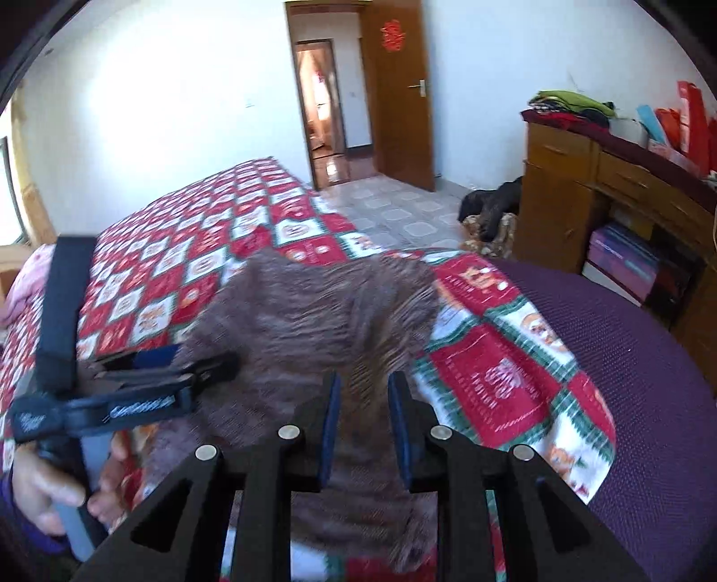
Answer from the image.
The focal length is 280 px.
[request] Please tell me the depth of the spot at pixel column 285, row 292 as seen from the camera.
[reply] 25.2 centimeters
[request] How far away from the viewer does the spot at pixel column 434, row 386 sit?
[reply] 19.7 centimeters
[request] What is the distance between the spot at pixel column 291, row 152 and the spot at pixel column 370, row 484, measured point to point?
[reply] 261.8 centimeters
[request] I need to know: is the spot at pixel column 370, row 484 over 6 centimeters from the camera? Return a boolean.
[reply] true
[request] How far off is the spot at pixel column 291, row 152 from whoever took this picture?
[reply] 216.4 centimeters
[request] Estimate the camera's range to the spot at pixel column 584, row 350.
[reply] 18.5 centimeters
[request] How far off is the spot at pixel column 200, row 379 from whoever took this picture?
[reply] 14.6 centimeters
